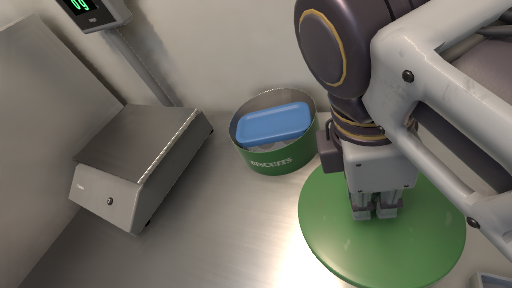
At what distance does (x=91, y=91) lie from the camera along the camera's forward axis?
733 millimetres

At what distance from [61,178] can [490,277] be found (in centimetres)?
92.1

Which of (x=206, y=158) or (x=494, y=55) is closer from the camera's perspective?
(x=494, y=55)

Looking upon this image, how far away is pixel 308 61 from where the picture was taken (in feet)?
0.536

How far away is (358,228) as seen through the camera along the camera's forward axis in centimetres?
30.5

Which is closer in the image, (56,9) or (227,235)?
(227,235)

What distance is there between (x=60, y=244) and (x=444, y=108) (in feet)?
2.655

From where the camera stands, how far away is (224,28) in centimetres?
49.9

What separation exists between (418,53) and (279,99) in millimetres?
507

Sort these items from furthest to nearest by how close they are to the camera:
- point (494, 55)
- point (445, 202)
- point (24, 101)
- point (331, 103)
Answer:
point (24, 101), point (445, 202), point (331, 103), point (494, 55)

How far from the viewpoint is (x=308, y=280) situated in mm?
363

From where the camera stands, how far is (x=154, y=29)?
56.1cm

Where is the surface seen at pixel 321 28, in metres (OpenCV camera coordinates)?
(0.035, -0.062, 0.127)

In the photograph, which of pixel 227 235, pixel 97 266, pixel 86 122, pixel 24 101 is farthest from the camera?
pixel 86 122

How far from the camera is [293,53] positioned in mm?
492

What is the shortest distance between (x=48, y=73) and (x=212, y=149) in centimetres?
48.7

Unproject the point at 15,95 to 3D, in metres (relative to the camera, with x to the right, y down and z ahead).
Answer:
(-0.591, -0.119, 0.581)

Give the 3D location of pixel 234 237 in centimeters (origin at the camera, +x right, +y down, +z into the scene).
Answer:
(-4.1, 17.9, 45.1)

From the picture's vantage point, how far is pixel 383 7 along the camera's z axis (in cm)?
10.9

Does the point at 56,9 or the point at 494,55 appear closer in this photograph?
the point at 494,55

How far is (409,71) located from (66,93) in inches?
33.23

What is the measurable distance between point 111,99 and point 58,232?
42.4 cm

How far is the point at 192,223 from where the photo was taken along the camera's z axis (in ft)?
1.655
